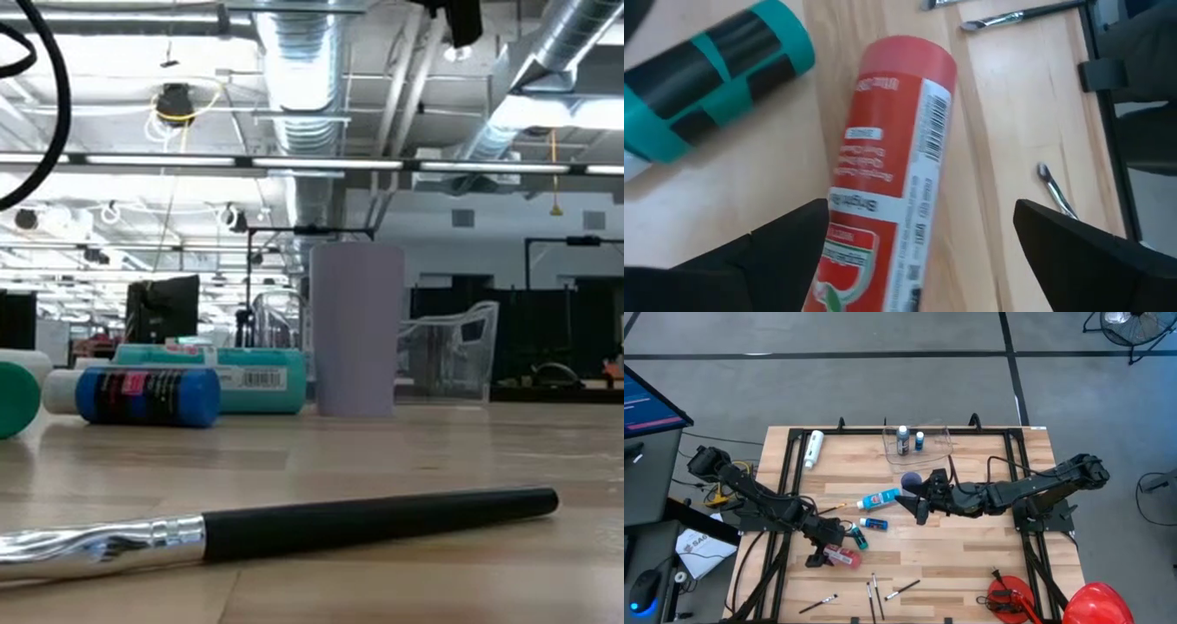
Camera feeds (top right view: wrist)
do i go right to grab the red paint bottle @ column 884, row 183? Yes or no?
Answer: No.
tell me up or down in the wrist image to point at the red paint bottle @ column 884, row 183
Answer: Up.
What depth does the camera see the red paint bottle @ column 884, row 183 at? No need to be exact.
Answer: 106 millimetres.
